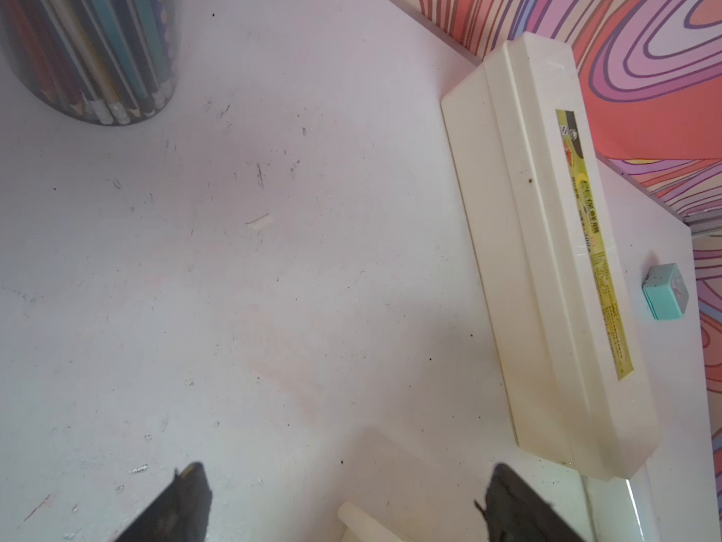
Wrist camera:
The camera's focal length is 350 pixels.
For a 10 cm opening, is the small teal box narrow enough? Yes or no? Yes.
